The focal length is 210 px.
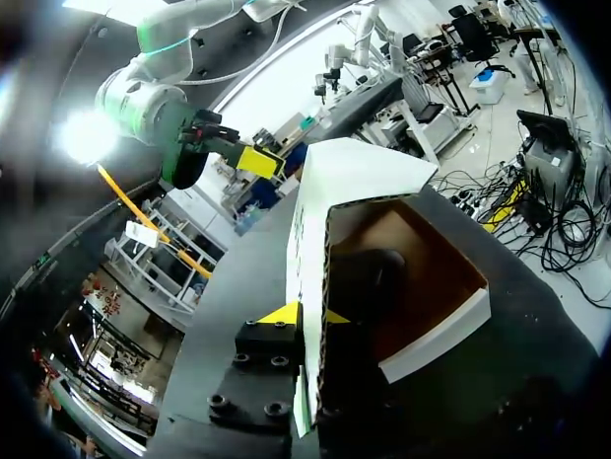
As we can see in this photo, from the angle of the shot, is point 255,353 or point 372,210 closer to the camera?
point 255,353

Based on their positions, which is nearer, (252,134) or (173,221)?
(173,221)

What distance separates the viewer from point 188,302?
2588 millimetres

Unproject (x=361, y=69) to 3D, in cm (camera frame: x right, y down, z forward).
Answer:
(110.1, -314.5, 311.2)

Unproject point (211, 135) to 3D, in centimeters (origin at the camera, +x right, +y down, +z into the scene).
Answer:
(-10.6, -10.5, 20.0)

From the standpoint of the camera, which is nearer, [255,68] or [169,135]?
[169,135]

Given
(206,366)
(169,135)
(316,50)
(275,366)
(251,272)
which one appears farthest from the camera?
(316,50)

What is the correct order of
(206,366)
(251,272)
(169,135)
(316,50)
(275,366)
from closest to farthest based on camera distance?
(275,366) → (169,135) → (206,366) → (251,272) → (316,50)

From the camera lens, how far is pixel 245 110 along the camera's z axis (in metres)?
4.102

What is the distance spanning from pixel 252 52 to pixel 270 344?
16.528 ft

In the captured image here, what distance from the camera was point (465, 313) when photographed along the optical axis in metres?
0.095

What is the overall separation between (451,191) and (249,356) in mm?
1462

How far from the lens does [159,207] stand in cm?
333.8

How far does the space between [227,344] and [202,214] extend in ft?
13.999

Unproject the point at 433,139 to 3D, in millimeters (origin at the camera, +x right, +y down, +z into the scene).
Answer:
(1006, -703, 1306)

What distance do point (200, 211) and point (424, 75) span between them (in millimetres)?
5542

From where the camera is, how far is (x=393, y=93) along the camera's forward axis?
3.356 ft

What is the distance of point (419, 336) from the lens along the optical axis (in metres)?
0.112

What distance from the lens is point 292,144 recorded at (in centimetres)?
406.1

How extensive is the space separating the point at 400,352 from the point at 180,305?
3332mm

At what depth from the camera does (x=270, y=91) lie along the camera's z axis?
12.811 feet

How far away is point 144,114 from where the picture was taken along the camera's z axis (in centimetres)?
18.4

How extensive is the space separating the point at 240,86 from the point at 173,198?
2.812m
